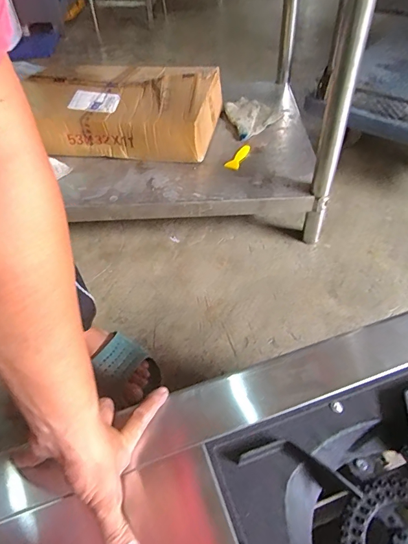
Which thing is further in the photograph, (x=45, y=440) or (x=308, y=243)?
(x=308, y=243)

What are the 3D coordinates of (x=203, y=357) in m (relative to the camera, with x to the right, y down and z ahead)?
(-0.001, 0.181, 0.812)

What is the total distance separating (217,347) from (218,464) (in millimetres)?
451

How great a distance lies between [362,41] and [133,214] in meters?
0.58

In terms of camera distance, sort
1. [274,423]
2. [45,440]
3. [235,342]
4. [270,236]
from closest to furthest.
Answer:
[45,440] < [274,423] < [235,342] < [270,236]

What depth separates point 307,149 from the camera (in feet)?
3.53

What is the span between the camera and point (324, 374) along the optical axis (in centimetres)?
44.2

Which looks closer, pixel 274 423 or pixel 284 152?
pixel 274 423

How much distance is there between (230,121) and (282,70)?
14.06 inches

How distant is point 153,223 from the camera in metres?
1.12

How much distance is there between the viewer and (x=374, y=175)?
126.4cm

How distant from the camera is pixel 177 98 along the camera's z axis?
1.00 metres

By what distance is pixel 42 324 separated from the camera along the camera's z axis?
0.25 metres

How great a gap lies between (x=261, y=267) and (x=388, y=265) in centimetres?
31.3

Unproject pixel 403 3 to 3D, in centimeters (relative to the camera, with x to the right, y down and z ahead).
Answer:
(57.0, -76.8, 110.5)

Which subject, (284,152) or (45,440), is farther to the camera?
(284,152)

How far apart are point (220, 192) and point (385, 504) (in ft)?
2.35

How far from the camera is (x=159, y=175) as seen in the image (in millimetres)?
1019

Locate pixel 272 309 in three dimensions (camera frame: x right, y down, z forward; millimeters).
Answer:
(160, 88, 898)

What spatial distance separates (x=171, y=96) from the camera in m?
1.01

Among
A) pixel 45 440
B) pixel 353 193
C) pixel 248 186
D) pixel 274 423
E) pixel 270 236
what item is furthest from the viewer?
pixel 353 193

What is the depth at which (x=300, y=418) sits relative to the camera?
1.353ft

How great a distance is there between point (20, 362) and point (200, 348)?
589mm
